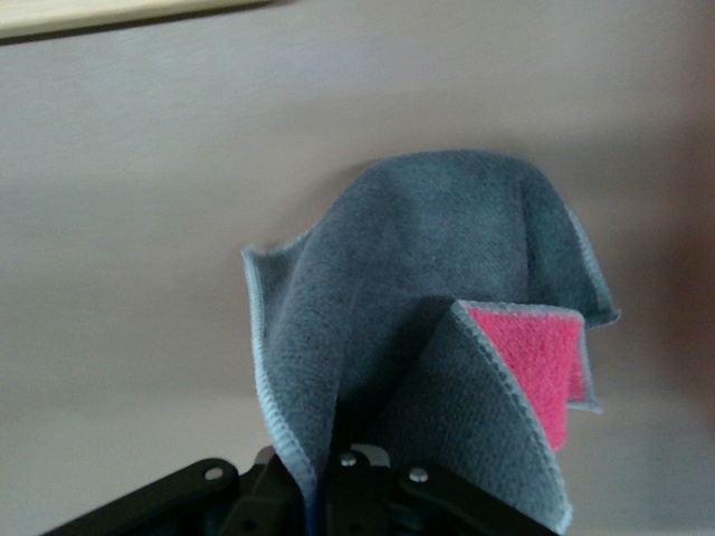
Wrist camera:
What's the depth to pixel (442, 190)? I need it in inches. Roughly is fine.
Pixel (442, 190) sits about 8 in away.

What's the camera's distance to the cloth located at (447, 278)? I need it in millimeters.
Around 189 mm.

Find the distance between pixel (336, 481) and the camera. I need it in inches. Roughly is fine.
It's 4 in away.

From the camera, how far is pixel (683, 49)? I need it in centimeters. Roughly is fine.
I'd say 18 cm.

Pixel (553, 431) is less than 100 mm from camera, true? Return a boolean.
false

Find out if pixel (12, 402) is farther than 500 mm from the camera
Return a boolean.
false

